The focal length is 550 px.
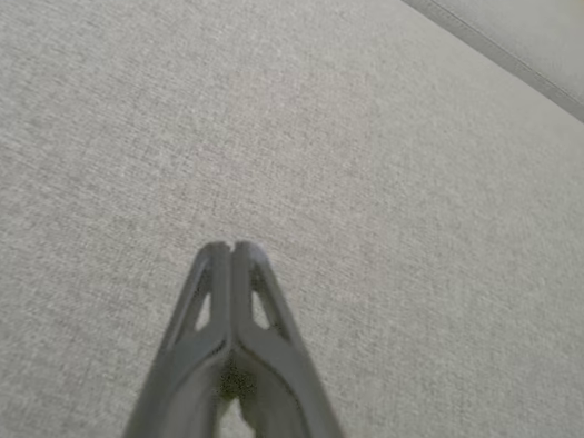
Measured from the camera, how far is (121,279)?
0.151 metres

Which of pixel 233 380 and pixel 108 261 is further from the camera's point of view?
pixel 108 261

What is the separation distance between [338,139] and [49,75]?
12.2cm

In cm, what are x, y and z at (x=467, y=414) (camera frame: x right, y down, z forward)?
(6.1, 6.8, 19.8)

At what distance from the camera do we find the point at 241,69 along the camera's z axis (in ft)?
0.759

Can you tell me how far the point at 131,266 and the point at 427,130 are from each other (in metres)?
0.187

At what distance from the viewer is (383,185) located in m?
0.239

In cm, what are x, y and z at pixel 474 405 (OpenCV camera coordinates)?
(6.4, 6.6, 20.1)

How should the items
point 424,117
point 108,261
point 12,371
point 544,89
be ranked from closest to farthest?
point 12,371 < point 108,261 < point 424,117 < point 544,89

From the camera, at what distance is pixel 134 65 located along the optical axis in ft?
0.649

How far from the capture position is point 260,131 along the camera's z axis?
215mm

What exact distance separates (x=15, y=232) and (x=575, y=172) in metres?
0.343

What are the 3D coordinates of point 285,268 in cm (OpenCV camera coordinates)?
(-0.3, 1.7, 18.5)

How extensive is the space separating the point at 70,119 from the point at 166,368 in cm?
12.2

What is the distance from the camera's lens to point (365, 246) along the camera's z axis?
0.212m

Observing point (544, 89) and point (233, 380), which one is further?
point (544, 89)

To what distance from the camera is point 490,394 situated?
208mm

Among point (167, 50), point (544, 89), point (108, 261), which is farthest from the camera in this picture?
point (544, 89)

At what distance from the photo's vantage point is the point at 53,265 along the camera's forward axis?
0.467ft

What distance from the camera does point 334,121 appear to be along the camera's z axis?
246 mm

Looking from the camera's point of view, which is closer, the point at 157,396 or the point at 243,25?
the point at 157,396

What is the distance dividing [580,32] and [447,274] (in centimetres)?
74.9

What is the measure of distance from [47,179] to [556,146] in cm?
34.0
